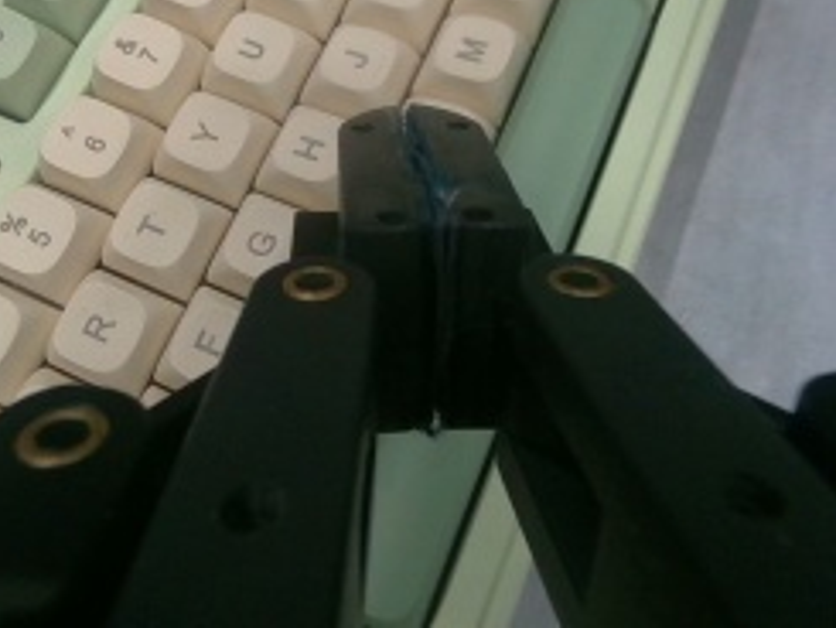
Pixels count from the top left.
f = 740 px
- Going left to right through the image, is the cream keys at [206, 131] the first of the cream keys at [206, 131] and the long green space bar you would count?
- Yes.
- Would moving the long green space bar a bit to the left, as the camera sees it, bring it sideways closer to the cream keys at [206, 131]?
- Yes.
